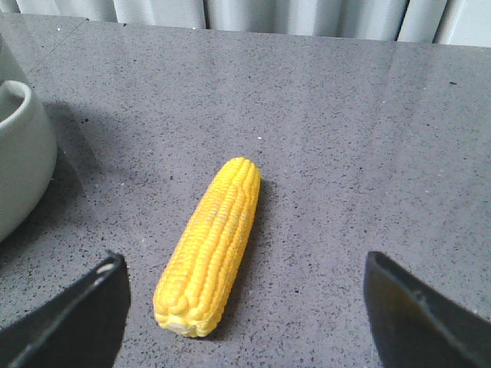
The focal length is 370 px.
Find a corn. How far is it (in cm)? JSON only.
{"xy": [198, 276], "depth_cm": 24.6}
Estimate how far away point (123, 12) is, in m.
0.62
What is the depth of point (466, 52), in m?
0.54
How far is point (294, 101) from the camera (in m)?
0.47
